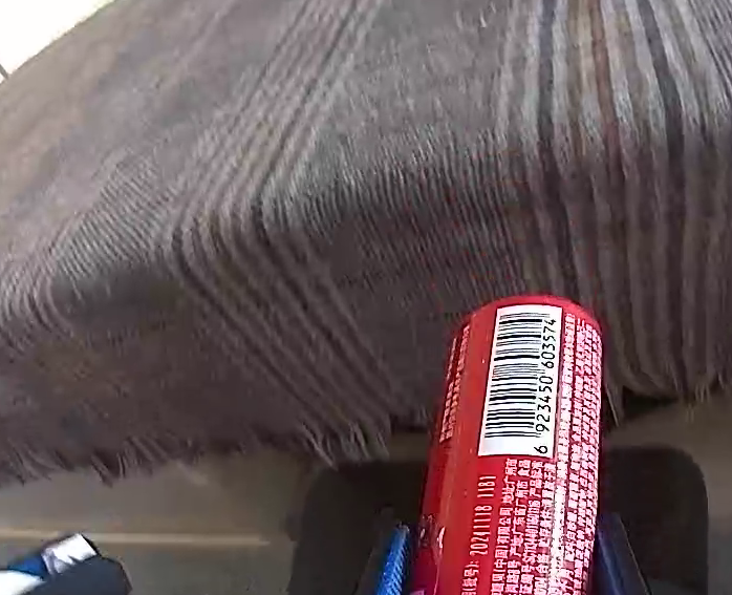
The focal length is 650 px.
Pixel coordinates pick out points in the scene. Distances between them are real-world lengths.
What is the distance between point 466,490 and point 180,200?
159 mm

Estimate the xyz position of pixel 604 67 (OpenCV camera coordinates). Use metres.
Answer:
(0.065, -0.067, 0.167)

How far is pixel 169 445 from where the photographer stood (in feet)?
1.099

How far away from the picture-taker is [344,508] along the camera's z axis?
0.299m

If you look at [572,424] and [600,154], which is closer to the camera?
[572,424]

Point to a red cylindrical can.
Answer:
(511, 532)

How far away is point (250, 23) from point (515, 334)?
0.278 metres

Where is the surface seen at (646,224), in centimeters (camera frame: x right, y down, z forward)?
(7.8, -2.2, 16.9)

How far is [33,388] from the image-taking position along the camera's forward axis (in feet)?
0.992

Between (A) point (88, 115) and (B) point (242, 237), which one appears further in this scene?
(A) point (88, 115)

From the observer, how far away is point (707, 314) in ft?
0.636

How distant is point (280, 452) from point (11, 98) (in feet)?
1.827

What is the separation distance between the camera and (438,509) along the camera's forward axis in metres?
0.109

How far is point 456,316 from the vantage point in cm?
21.5

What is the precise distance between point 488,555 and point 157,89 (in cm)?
31.0

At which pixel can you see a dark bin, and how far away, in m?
(663, 501), 0.233 m

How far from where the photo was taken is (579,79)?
0.168 metres

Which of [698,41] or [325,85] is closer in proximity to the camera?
[698,41]

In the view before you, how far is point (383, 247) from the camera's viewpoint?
19.4 cm
